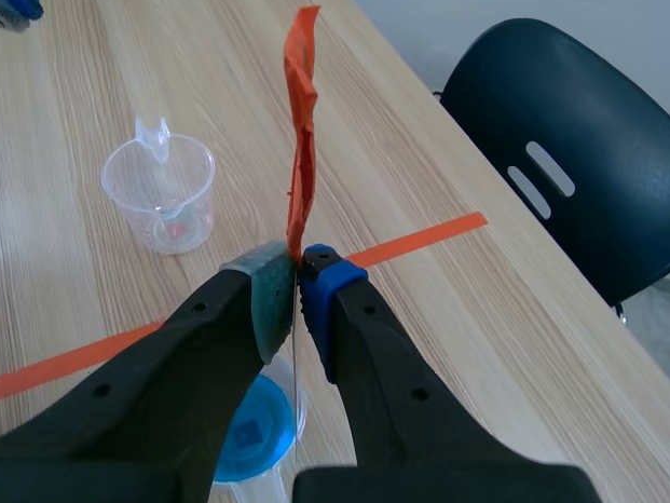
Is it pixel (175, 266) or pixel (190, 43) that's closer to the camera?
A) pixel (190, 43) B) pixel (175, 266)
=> B) pixel (175, 266)
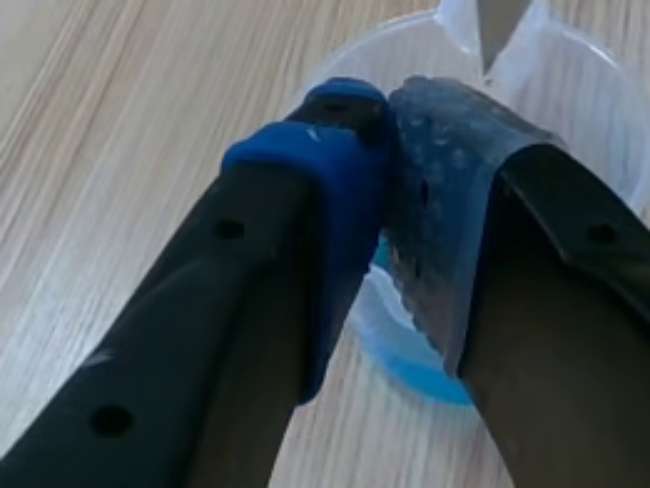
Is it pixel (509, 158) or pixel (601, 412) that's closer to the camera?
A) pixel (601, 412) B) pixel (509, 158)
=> A) pixel (601, 412)
